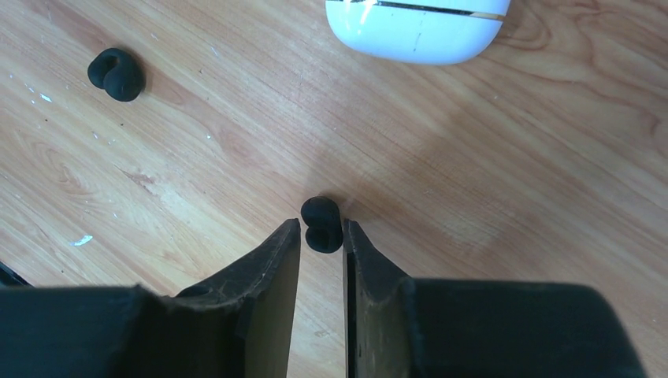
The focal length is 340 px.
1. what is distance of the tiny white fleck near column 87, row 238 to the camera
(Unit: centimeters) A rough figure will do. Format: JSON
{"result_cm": 24}
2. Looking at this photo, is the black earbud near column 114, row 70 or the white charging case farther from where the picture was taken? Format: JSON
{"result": "black earbud"}
